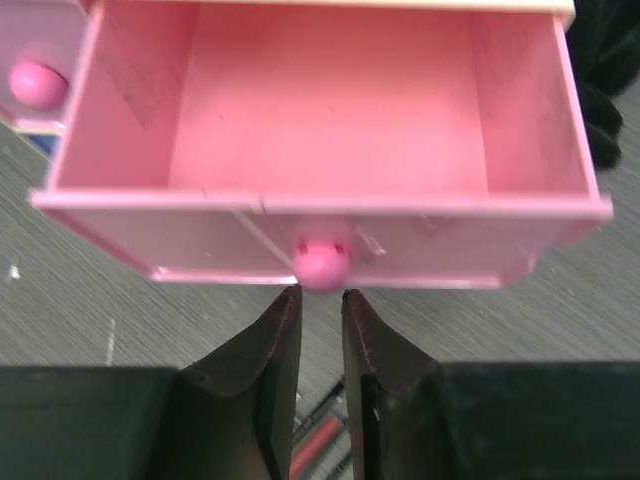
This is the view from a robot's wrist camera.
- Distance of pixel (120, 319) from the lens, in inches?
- 13.4 inches.
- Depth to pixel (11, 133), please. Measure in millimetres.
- 403 millimetres.
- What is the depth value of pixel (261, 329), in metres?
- 0.103 metres.
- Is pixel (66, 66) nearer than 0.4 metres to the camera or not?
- Yes.
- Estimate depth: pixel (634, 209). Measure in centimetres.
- 35.7 centimetres.
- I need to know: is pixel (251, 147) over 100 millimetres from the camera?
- Yes.
